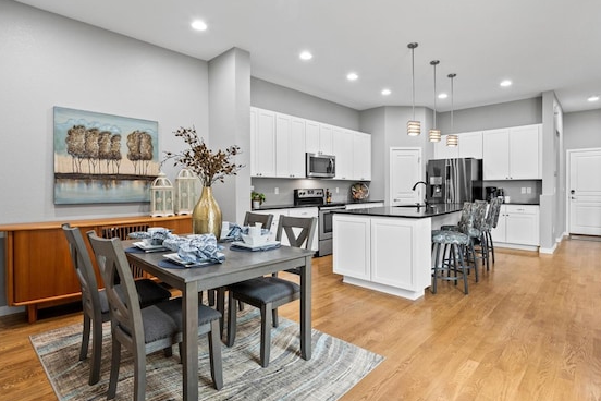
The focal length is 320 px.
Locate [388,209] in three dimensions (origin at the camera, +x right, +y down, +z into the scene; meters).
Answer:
(1.14, 0.12, 4.09)

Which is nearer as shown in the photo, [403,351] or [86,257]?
[86,257]

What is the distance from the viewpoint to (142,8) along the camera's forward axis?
321cm

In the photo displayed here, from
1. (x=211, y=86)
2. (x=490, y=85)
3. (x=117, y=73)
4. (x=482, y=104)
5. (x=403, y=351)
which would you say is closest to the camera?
(x=403, y=351)

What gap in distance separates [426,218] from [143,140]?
336 centimetres

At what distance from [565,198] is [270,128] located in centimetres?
724

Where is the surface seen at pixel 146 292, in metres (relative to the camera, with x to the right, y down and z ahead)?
(-1.05, 0.63, 2.28)

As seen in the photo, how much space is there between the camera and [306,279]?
216cm

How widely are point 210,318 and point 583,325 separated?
3.08 metres

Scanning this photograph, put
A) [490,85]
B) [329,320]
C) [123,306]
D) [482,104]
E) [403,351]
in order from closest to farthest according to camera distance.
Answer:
[123,306]
[403,351]
[329,320]
[490,85]
[482,104]

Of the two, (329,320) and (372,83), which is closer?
(329,320)

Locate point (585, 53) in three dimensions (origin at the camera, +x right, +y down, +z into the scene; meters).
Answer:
(3.74, -1.92, 3.94)

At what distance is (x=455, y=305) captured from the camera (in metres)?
3.17

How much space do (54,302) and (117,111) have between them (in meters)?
2.04

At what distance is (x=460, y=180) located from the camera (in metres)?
6.16

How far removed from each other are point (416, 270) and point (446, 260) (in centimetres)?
131

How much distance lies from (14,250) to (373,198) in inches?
233

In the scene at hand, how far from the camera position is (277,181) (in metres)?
5.59

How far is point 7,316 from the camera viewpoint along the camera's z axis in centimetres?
316

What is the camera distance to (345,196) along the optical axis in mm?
7045

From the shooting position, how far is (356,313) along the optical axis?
3.03 m

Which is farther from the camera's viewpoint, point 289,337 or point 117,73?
point 117,73

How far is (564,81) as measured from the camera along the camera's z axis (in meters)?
4.96
